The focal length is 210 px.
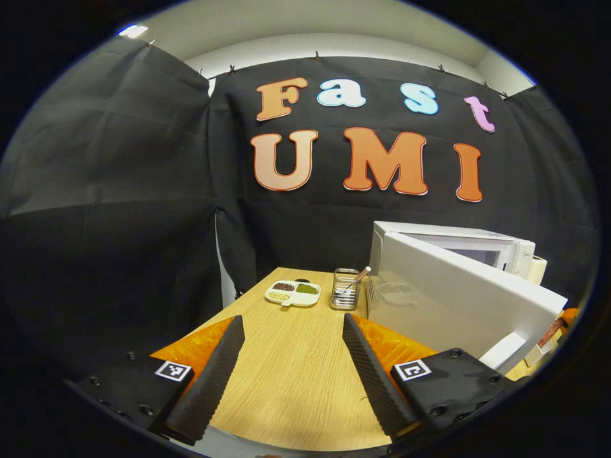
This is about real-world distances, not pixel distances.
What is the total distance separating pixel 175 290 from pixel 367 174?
37.98 inches

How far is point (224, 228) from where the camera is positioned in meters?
1.001

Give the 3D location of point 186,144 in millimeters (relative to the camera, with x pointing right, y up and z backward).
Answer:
(-557, 467, -769)

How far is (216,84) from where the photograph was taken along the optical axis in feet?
2.879

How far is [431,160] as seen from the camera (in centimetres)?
71.4

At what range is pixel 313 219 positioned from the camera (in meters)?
0.858

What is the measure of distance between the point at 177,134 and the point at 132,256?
2.113 feet

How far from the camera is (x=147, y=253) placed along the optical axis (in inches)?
22.45

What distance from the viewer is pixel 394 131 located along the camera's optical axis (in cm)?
73.1

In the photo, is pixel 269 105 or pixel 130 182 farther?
pixel 269 105

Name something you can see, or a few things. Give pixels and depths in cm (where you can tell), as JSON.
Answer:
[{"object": "white divided dish", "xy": [293, 292], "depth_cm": 57.2}, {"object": "white microwave", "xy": [456, 245], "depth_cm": 32.1}, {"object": "wooden table", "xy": [291, 388]}, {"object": "wire holder", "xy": [344, 288]}]

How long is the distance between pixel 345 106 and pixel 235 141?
0.596m

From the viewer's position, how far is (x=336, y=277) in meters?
0.559

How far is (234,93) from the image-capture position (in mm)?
866

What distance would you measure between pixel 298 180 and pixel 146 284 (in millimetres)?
777

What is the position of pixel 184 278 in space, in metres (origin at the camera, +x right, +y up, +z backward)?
(-0.520, -0.243, -0.748)

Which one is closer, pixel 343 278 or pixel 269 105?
pixel 343 278

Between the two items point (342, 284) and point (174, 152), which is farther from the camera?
point (174, 152)
